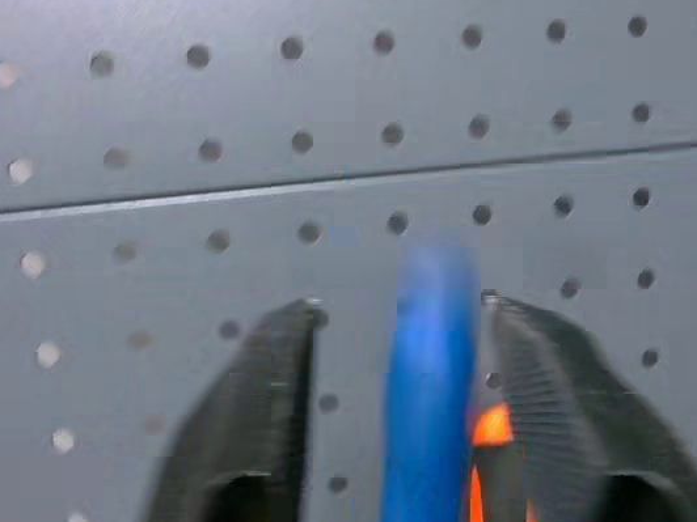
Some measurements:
I'd like the distance from the camera to the point at (660, 271). In inches, please. Round it. Format: JSON
Answer:
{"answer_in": 6}
Estimate the camera's range to the point at (307, 219). In inches, please. Round it. Format: JSON
Answer:
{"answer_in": 6}
If I'm looking through this camera, how far away is the point at (346, 174)? In inches, please. Round it. Format: JSON
Answer:
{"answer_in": 6}
the point at (406, 1) further than 4 inches from cam
Format: JSON
Answer:
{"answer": true}
What's the as-the-crow-flies distance from the point at (125, 336) to the point at (346, 174)? In inches, please. Round it. Format: JSON
Answer:
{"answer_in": 3}
